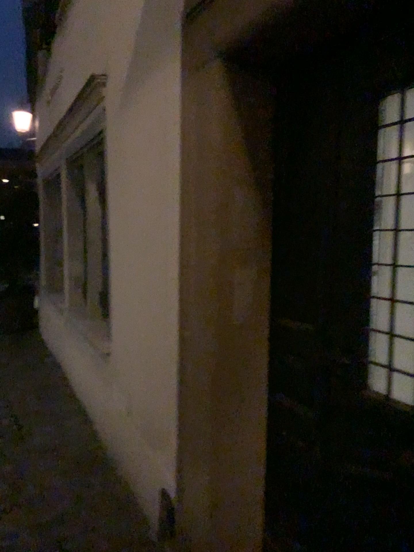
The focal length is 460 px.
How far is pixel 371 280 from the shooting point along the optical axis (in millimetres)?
1371

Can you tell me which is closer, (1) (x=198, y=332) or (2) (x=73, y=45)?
(1) (x=198, y=332)

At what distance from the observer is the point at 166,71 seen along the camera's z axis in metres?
1.94

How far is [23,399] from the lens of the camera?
3.97 m

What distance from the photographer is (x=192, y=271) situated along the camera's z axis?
1.77m

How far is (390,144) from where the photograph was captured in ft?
4.33

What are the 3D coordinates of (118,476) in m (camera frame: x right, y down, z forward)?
(-0.49, 1.17, 2.61)

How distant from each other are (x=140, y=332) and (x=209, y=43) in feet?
4.24

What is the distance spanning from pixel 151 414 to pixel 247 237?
1.02 m

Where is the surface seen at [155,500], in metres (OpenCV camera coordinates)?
(-0.23, 1.04, 2.08)

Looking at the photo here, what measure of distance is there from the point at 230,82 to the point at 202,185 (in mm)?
372

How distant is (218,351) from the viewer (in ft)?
5.40

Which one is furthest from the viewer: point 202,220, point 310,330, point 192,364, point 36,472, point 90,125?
point 90,125

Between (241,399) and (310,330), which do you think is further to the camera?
(241,399)

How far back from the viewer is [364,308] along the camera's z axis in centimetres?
138

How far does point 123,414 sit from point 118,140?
158cm

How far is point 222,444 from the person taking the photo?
167 cm

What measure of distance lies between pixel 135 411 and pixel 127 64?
5.78 feet

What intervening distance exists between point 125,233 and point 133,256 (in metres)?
0.26

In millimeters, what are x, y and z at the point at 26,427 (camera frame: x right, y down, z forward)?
(-1323, 1152, 3387)

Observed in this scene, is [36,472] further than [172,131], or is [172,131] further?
[36,472]

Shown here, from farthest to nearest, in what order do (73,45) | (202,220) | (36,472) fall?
(73,45)
(36,472)
(202,220)

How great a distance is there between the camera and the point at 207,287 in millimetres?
1647
